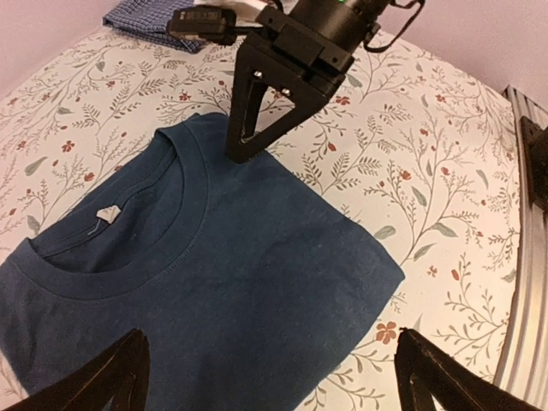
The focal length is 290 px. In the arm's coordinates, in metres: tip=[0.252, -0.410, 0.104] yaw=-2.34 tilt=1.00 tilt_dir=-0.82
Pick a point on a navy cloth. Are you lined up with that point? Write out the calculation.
Navy cloth: pixel (252, 286)
Going straight down, the gripper lands at: (260, 355)
Error right in the picture ≈ -0.008 m
Error up in the picture ≈ 0.047 m
Picture right, in the arm's axes = (cos(yaw), sin(yaw)) = (cos(-2.34), sin(-2.34)) = (-0.696, -0.718)
Picture up, in the arm's axes = (-sin(yaw), cos(yaw)) = (0.718, -0.696)
Move = error right × picture right + error up × picture up = -0.008 × (-0.696, -0.718) + 0.047 × (0.718, -0.696) = (0.039, -0.027) m
Goal = tip + move = (0.252, -0.410) + (0.039, -0.027) = (0.291, -0.437) m
Distance to move = √(0.039² + (-0.027)²) = 0.047 m
Lined up (within 0.02 m)? 0.047 ≥ 0.02, so no
